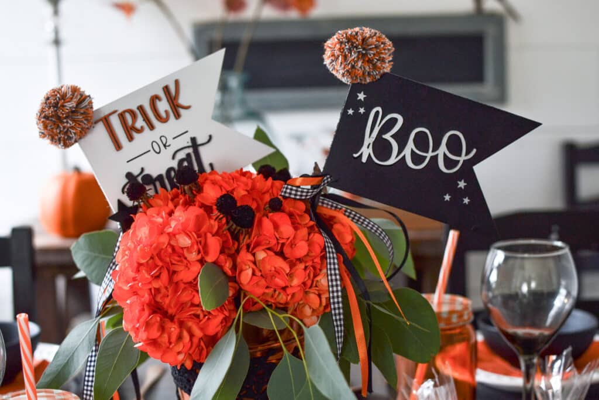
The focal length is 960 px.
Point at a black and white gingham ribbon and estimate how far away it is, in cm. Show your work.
Pixel: (331, 249)
Opposite edges: (324, 177), (340, 355)
Size in pixels = √((340 - 324)² + (355 - 177)²) = 179 px
True size ≈ 15.7 cm
Distance from the camera = focal length · true size / size in pixels = 960 · 15.7 / 179 = 84.2 cm
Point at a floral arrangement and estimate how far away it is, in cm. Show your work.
Pixel: (225, 242)
Opposite edges: (114, 296), (338, 221)
Size in pixels = √((338 - 114)² + (296 - 221)²) = 236 px
True size ≈ 20.2 cm
Distance from the camera = focal length · true size / size in pixels = 960 · 20.2 / 236 = 82.2 cm
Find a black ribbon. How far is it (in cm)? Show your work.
Pixel: (339, 248)
Opposite edges: (326, 176), (371, 390)
Size in pixels = √((371 - 326)² + (390 - 176)²) = 219 px
True size ≈ 19.9 cm
Distance from the camera = focal length · true size / size in pixels = 960 · 19.9 / 219 = 87.2 cm
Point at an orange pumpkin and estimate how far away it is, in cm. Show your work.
Pixel: (73, 204)
Opposite edges: (40, 209), (107, 201)
Size in pixels = √((107 - 40)² + (209 - 201)²) = 67 px
True size ≈ 16.6 cm
Distance from the camera = focal length · true size / size in pixels = 960 · 16.6 / 67 = 237.9 cm
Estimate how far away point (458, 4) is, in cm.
300.3
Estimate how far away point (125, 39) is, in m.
3.03
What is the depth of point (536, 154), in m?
3.09
